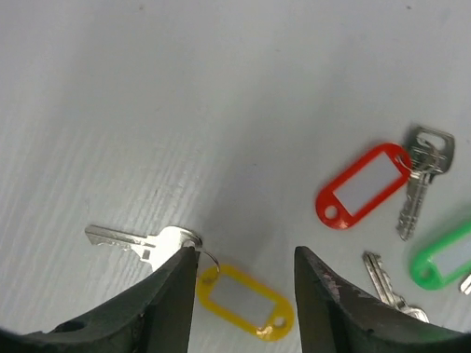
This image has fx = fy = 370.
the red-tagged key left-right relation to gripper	Right.
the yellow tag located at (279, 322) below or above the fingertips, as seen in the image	Below.
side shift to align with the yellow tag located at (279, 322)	Right by 1.6 cm.
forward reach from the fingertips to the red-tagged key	3.6 cm.
